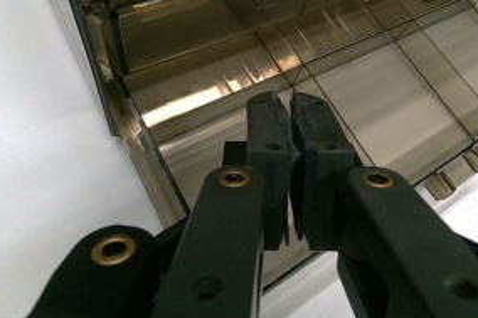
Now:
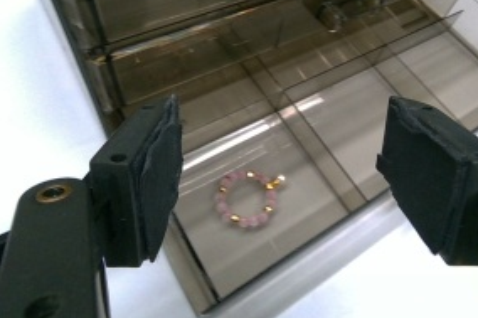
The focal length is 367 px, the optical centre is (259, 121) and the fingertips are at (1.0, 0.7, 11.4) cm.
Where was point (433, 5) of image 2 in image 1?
out of view
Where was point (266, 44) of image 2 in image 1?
[290, 9]
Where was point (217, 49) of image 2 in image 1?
[229, 12]
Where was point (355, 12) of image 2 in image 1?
out of view
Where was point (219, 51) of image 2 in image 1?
[231, 14]
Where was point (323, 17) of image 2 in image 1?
out of view
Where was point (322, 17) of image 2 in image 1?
out of view
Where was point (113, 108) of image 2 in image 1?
[114, 75]
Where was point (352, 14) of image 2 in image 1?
out of view
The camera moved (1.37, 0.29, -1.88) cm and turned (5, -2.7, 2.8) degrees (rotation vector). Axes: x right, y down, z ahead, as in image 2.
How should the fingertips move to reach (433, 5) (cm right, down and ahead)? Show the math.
Match in image 1: out of view, so can't triangulate
Estimated depth ~ 24.1 cm
Right of the camera = (x - centre x) * depth / focal length = (433 - 259) * 24.1 / 367 = 11.4 cm
Down from the camera = (y - centre y) * depth / focal length = (5 - 121) * 24.1 / 367 = -7.6 cm
From the fingertips = (right, down, depth) - fingertips = (11.4, -7.6, 24.1) - (1.0, 0.7, 11.4) = (10.4, -8.3, 12.7) cm
Would the fingertips close on that exact spot? no
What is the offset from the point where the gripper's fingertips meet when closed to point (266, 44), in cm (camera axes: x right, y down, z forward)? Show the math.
Match in image 1: (290, 9)
Lens distortion: small
With the camera's turn undone = (290, 9) rotated by (-5, 2.7, -2.8) degrees = (302, 41)
Parallax in x = 302 - 266 = 36 px
Pixels from centre = 302 - 259 = 43 px
Depth = (focal length * move right - pixels from centre * move ahead) / parallax = (367 * 1.37 - 43 * (-1.88)) / 36 = (502.79 - (-80.84)) / 36 = 583.63 / 36 = 16.2 cm
Right of the camera = (x - centre x) * depth / focal length = (266 - 259) * 16.2 / 367 = 0.3 cm
Down from the camera = (y - centre y) * depth / focal length = (44 - 121) * 16.2 / 367 = -3.4 cm
From the fingertips = (right, down, depth) - fingertips = (0.3, -3.4, 16.2) - (1.0, 0.7, 11.4) = (-0.7, -4.1, 4.8) cm
Would the fingertips close on that exact spot? no
